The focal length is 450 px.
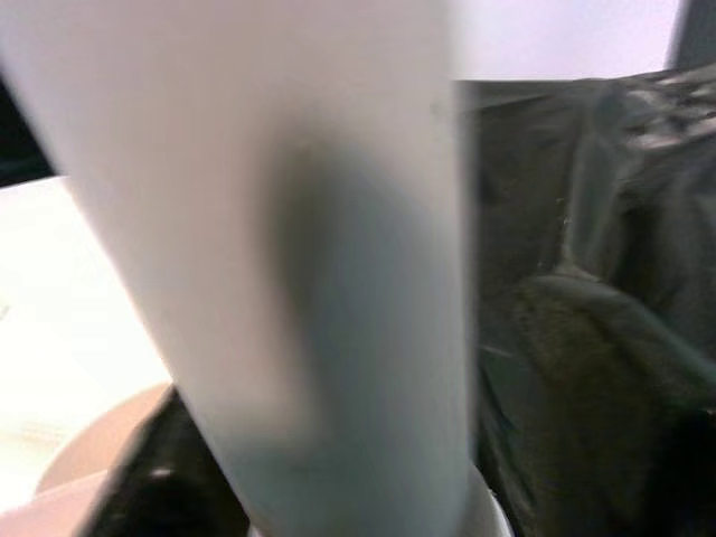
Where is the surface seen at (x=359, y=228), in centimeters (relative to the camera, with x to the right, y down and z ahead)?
(0.0, -0.5, 7.0)

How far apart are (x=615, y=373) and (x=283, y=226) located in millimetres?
50

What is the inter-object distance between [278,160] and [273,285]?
20 mm

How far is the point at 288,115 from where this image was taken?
3.82 inches

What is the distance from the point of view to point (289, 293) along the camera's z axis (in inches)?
2.52

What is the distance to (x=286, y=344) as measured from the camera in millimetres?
64

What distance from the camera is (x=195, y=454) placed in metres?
0.063

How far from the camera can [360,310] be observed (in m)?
0.066

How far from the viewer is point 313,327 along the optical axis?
6.4 cm

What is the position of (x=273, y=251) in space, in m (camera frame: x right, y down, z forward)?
(-0.012, -0.002, 0.064)

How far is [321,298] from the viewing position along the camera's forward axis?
0.212ft

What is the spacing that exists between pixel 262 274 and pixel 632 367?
0.052 metres

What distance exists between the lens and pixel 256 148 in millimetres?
81

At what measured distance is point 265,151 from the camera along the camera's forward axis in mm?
75

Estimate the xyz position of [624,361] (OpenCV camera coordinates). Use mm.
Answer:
(36, 14, 62)
